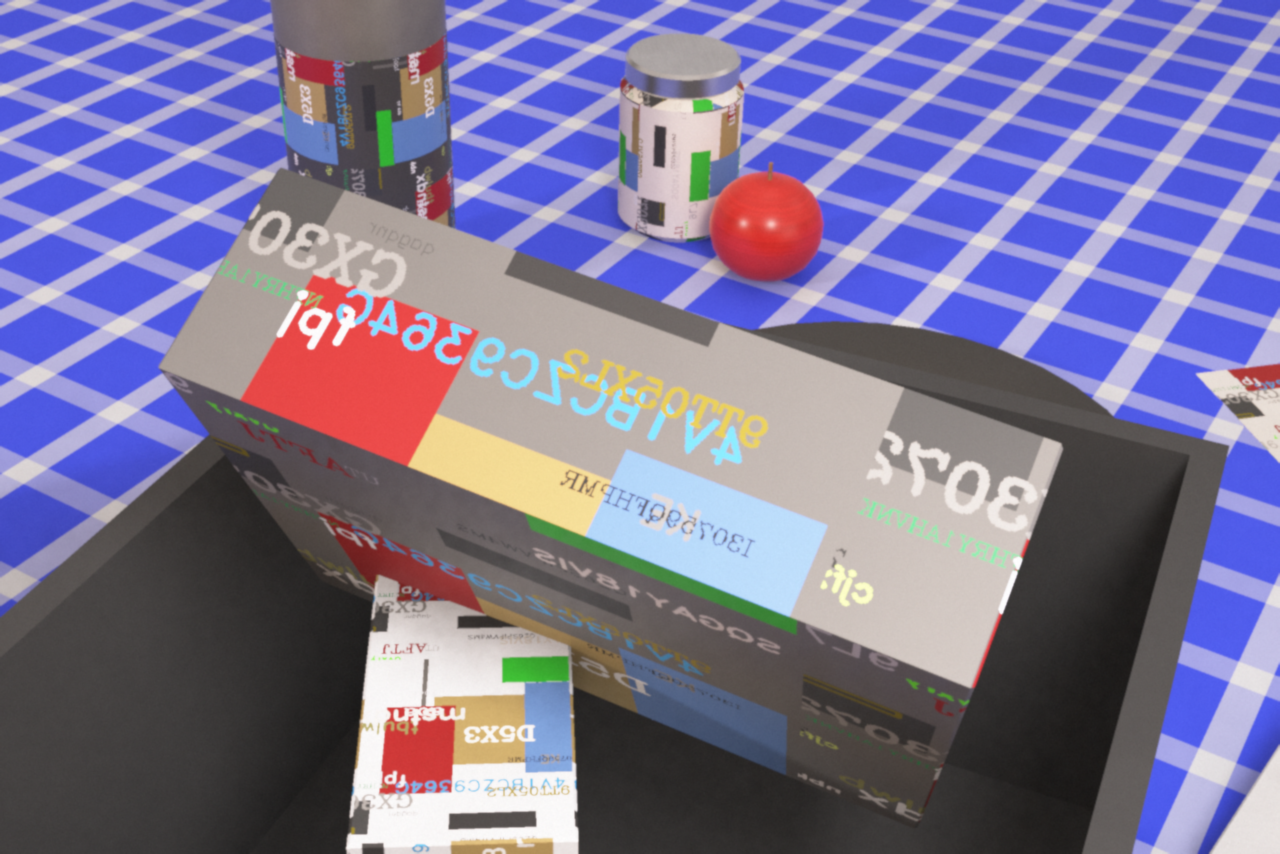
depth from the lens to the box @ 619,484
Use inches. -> 14.7 inches.
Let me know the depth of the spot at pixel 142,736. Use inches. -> 20.2 inches.
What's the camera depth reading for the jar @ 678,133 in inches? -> 37.2 inches.
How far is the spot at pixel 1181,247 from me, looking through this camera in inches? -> 39.4 inches.
